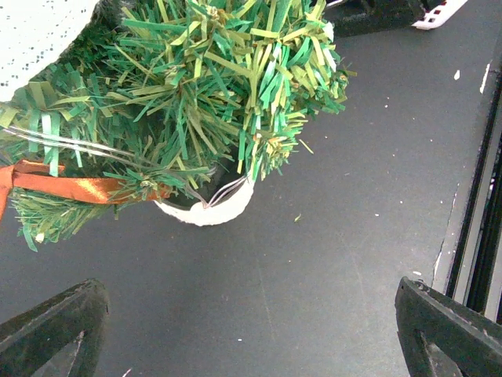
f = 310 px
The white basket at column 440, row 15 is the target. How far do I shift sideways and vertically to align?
Slide 0.214 metres right and 0.102 metres up.
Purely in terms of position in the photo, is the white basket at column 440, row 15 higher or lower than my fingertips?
The white basket at column 440, row 15 is higher in the photo.
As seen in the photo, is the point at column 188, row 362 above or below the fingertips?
In the photo, the point at column 188, row 362 is below the fingertips.
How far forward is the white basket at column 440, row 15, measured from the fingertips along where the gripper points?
Approximately 0.338 metres.
